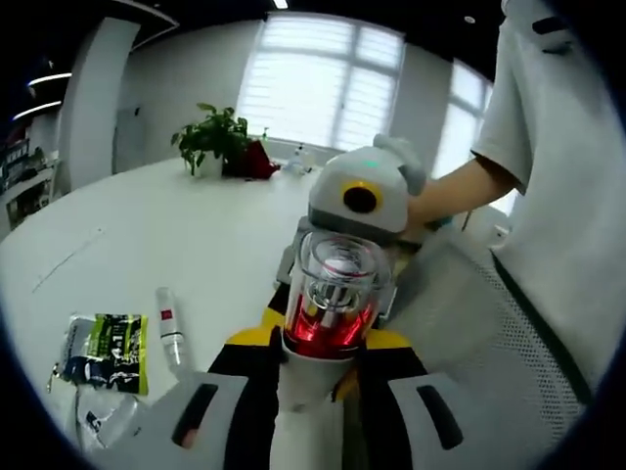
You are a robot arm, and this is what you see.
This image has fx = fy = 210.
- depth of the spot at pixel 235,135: 30.5 in
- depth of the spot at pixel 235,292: 11.7 in
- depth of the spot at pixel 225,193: 27.2 in
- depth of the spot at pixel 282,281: 5.9 in
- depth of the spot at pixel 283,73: 72.4 in
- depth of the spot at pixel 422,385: 1.9 in
